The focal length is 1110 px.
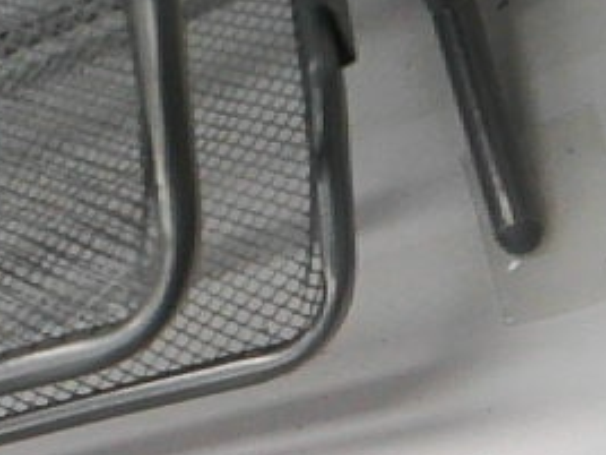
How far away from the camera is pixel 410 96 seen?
0.899ft

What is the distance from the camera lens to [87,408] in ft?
0.77

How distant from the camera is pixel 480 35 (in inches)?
10.20

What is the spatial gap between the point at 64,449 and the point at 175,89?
16.2cm

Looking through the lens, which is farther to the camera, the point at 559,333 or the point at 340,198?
the point at 559,333

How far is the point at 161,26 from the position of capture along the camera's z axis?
0.507 ft

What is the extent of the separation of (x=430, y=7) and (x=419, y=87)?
2.1 cm

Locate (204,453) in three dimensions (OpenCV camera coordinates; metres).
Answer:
(-0.024, 0.056, 0.273)

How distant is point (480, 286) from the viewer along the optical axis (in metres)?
0.26

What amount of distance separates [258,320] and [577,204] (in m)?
0.08

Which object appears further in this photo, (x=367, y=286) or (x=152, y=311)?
(x=367, y=286)

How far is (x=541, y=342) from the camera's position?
247 millimetres

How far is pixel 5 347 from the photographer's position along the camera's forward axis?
18.5cm

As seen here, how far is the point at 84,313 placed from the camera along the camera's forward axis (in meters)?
0.18

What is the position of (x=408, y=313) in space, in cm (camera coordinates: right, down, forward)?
(2.4, 2.0, 26.1)

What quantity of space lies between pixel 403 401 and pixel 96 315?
0.10m

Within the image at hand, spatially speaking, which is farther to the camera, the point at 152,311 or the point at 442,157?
the point at 442,157

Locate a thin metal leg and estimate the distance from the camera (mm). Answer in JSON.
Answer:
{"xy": [466, 84], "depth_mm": 257}
